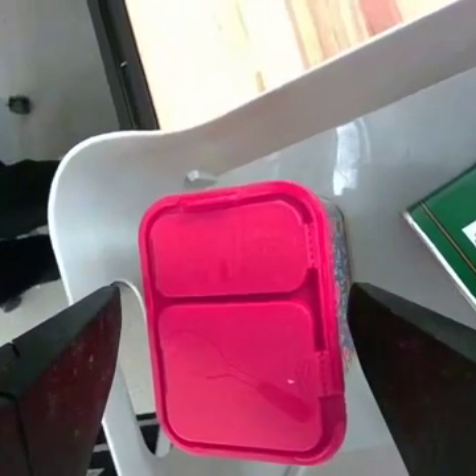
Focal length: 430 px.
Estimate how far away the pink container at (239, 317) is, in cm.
10.6
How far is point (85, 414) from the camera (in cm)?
8.2
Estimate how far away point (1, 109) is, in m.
1.298
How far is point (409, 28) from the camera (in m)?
0.111
